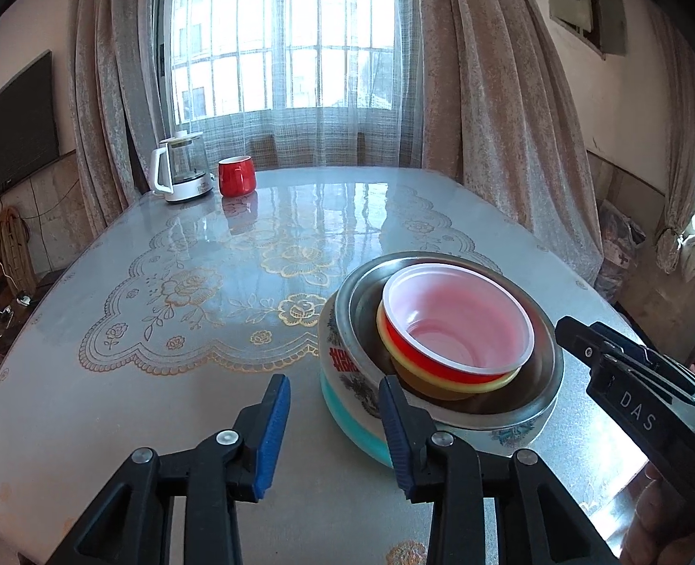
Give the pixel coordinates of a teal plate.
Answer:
(358, 432)

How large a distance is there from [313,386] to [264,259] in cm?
22.3

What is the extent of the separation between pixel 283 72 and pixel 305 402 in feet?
4.027

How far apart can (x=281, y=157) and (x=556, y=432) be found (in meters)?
1.177

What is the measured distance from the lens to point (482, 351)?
215mm

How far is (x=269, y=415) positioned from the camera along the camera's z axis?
8.4 centimetres

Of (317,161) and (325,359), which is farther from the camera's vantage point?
(317,161)

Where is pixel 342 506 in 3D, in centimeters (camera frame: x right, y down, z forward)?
(-0.1, 14.4, 14.8)

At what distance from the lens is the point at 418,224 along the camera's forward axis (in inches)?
20.24

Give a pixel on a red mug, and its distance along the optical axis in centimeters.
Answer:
(236, 177), 59.2 centimeters

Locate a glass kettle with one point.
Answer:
(181, 169)

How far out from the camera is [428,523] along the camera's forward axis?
136mm

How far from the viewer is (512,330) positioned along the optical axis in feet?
0.635

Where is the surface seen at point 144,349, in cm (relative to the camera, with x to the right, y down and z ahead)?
(-21.3, 6.7, 24.6)

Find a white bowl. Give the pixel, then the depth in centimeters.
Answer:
(453,325), 23.9 centimeters

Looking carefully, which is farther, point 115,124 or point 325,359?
point 115,124

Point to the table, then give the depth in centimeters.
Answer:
[193,354], 24.8 centimeters

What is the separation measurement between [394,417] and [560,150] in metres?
1.361

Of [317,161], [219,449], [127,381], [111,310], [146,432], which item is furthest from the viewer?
[317,161]

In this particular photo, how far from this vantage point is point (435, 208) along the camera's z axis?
1.949 feet

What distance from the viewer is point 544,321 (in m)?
0.197

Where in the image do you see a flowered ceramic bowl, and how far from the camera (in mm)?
(335, 354), 193 mm

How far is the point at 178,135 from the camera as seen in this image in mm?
553
